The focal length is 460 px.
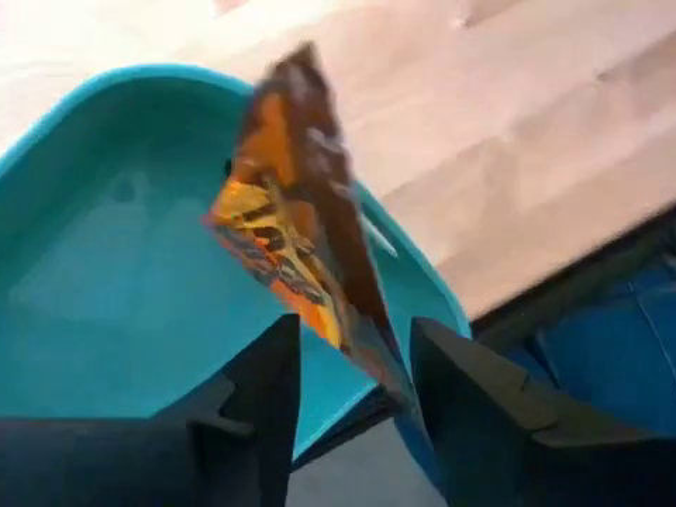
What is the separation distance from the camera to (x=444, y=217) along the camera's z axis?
0.228 metres

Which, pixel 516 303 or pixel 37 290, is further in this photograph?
pixel 516 303

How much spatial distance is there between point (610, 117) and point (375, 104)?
12.5 centimetres

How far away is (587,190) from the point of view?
0.249 metres

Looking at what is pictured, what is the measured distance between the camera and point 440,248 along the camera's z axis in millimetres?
235

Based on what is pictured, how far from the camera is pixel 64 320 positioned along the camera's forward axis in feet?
0.609

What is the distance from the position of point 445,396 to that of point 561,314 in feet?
0.652

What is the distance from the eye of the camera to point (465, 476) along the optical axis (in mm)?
77

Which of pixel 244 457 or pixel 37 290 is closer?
pixel 244 457

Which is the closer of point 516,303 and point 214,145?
point 214,145

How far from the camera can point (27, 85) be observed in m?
0.154

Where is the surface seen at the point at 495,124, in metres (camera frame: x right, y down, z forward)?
(0.072, -0.059, 0.217)

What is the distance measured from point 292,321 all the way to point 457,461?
0.138 feet

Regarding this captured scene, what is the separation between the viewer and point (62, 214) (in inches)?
6.66

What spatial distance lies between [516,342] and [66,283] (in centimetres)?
22.2

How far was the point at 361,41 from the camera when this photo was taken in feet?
0.604

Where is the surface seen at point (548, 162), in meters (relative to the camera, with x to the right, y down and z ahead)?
(0.104, -0.045, 0.234)
